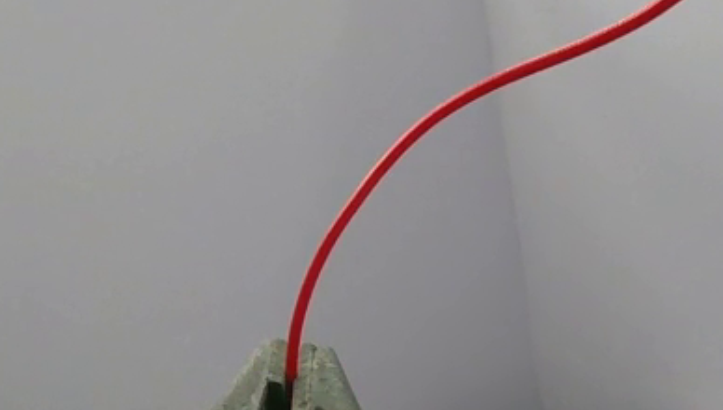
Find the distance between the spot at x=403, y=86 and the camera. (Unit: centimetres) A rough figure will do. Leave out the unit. 97
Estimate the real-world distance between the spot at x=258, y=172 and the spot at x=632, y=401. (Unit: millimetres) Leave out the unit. 506
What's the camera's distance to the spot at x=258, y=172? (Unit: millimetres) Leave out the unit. 892
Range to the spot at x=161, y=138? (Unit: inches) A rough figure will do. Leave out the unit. 33
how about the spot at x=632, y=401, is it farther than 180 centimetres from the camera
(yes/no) No
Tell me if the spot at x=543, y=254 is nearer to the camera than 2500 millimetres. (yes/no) Yes
